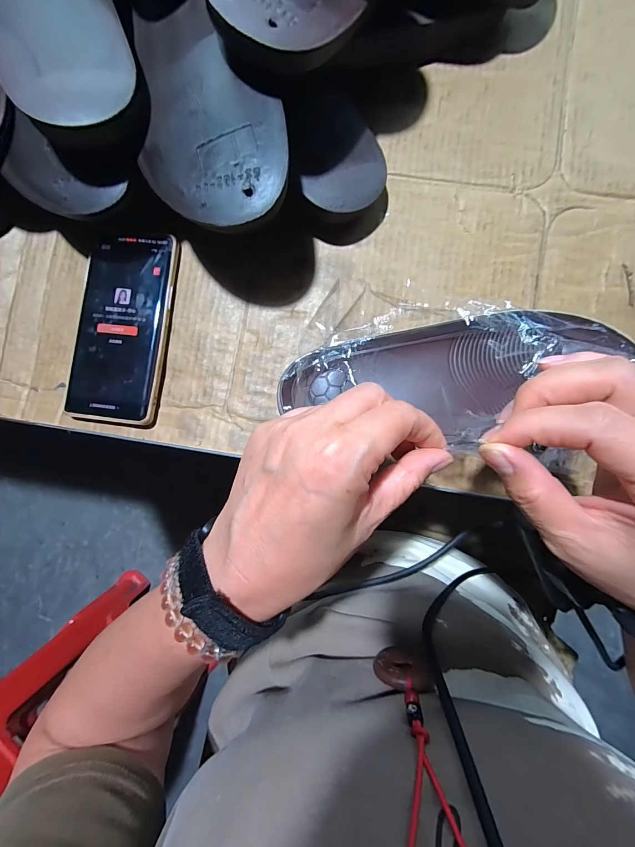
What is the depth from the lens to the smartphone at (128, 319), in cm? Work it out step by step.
Edges: (140, 236), (107, 422)
Real span parallel to the image plane: about 16.1 cm
Apparent span = sqrt((140 - 107)^2 + (422 - 236)^2) = 189 px
Focal length: about 330 px
Depth = focal length * real span / apparent span = 330 * 16.1 / 189 = 28.1 cm
